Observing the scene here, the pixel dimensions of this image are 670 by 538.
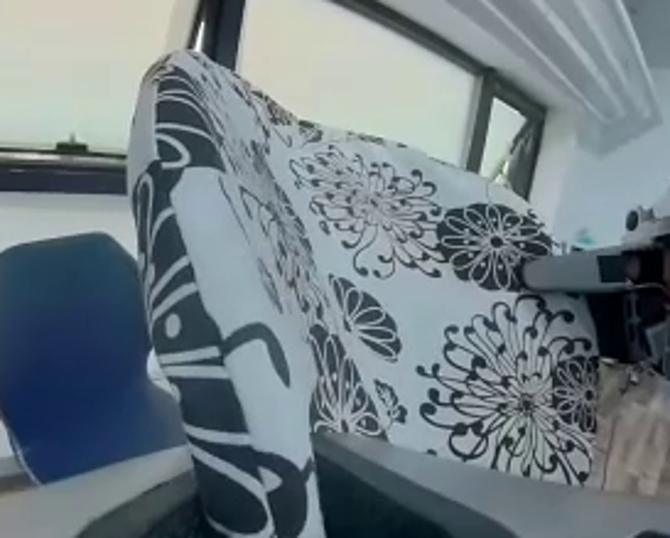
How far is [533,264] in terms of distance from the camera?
0.853 ft

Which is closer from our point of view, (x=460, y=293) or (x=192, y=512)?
(x=192, y=512)

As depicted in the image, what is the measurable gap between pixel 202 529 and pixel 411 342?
0.482ft

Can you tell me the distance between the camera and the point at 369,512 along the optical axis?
7.8cm

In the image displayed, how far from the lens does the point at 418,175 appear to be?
0.245m

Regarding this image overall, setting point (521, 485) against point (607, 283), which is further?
point (607, 283)

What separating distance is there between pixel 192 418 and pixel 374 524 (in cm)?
4.8

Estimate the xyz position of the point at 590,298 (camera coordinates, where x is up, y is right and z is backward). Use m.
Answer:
(-0.024, 0.198, -0.267)

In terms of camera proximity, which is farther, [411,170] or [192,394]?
[411,170]

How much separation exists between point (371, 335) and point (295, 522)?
0.381 feet

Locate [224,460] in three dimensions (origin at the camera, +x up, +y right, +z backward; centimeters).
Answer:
(-4.3, -2.4, -7.5)

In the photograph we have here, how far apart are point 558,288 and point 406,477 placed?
229 millimetres

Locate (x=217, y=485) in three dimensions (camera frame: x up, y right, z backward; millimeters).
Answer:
(-50, -25, -75)

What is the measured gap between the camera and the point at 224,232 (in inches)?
3.57

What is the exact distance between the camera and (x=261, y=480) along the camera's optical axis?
0.249 ft

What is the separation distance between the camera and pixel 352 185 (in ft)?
0.708

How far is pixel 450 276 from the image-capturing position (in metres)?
0.233

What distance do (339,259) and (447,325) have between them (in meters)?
0.079

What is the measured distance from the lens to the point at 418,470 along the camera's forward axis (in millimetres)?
87

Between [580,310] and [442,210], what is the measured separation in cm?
13.6

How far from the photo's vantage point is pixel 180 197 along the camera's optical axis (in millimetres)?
88
